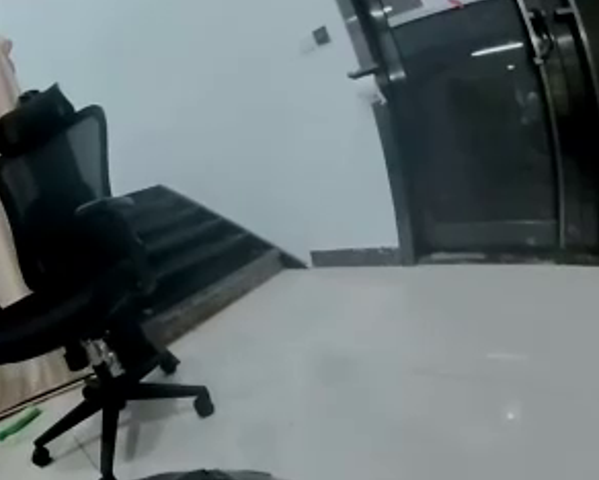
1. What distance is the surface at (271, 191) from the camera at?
2.12 meters.
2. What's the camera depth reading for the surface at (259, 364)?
1.09 meters.
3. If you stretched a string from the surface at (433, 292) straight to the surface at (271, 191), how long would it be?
1.19 meters.
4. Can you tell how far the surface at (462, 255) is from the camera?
1.75 meters.
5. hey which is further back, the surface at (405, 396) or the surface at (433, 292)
The surface at (433, 292).
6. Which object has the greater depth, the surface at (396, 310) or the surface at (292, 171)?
The surface at (292, 171).
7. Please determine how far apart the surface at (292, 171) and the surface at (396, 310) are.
1.09 meters.
